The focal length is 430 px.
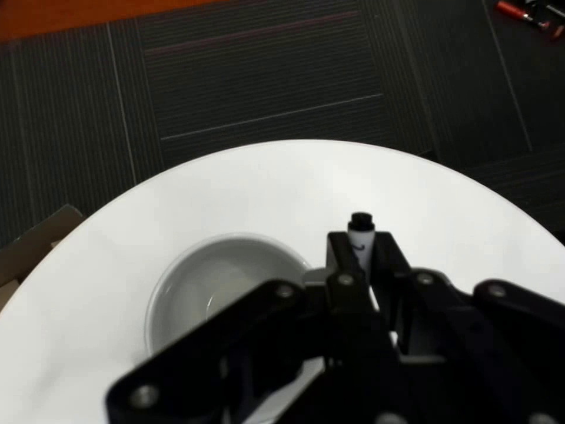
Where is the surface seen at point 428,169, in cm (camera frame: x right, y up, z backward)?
(12.9, 3.8, -38.5)

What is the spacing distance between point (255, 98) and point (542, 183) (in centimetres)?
76.1

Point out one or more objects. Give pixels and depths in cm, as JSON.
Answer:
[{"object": "pen", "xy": [361, 240], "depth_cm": 15.9}]

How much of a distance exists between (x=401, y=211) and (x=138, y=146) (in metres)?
0.848

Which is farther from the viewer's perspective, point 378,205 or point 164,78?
point 164,78

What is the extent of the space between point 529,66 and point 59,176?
1.243 metres

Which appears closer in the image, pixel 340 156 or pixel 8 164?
pixel 340 156

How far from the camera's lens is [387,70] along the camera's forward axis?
3.741 feet

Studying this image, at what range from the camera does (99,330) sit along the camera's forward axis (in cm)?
35.4

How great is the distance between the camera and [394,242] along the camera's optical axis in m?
0.154

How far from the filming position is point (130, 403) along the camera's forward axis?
81mm

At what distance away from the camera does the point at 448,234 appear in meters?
0.379

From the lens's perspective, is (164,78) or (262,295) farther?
(164,78)

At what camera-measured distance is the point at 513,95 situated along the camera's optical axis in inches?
44.98

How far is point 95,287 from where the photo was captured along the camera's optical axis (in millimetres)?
359

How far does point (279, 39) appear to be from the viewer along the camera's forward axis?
1.141 metres

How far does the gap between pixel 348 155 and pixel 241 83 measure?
2.623 ft

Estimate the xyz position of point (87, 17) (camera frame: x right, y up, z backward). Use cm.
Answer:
(-50.7, 50.4, -112.2)
